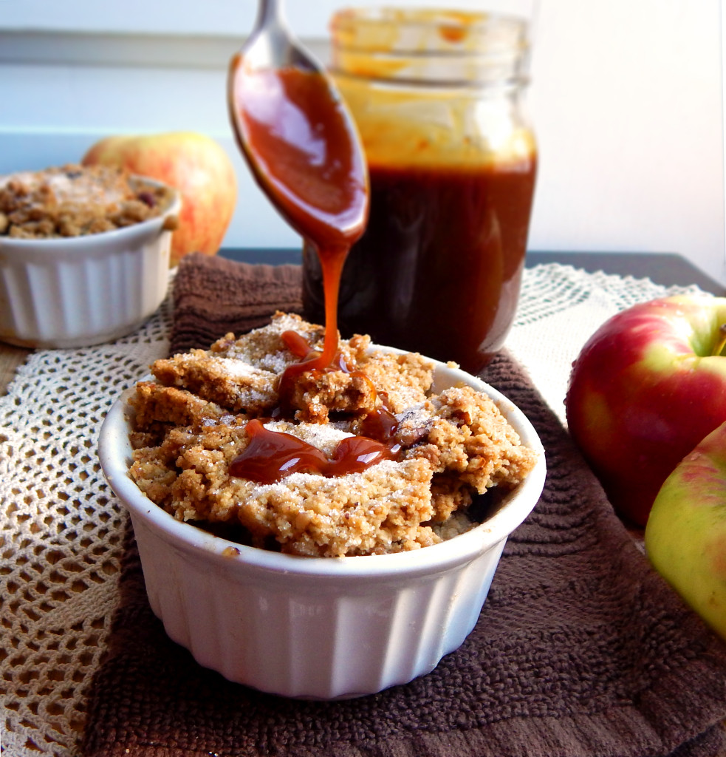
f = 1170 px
(1) Range to the whole apple at x=182, y=174?
[1] 14.3 centimetres
[2] 52.4 centimetres
[3] 27.3 centimetres
[4] 7.4 centimetres
Solution: 2
(2) i need the depth for the baked crumble crust at x=320, y=418
[1] 17.2 centimetres
[2] 53.4 centimetres
[3] 9.8 centimetres
[4] 30.3 centimetres
Solution: 4
(3) i need the depth for the spot at pixel x=198, y=16
[1] 56.0 centimetres
[2] 89.0 centimetres
Solution: 1
(4) Estimate the true distance between the whole apple at x=182, y=174 and the white ramekin at x=316, y=593.
[1] 29.8 centimetres
[2] 58.3 centimetres
Solution: 1
(5) Please verify whether the lens is less than 10 centimetres from the white ramekin at x=316, y=593.
[1] Yes
[2] No
Solution: 2
(6) Guess how far the glass mason jar is from the lens.
[1] 19.9 centimetres
[2] 63.8 centimetres
[3] 35.6 centimetres
Solution: 3
(7) Not the pixel distance, the real one: how far is the baked crumble crust at x=320, y=418 from the glass mason jar at x=433, y=181?
[1] 9.4 centimetres
[2] 38.2 centimetres
[3] 19.0 centimetres
Solution: 1
(8) Guess how far the spot at pixel x=443, y=621 is from the lens.
[1] 17.2 centimetres
[2] 29.4 centimetres
Solution: 2
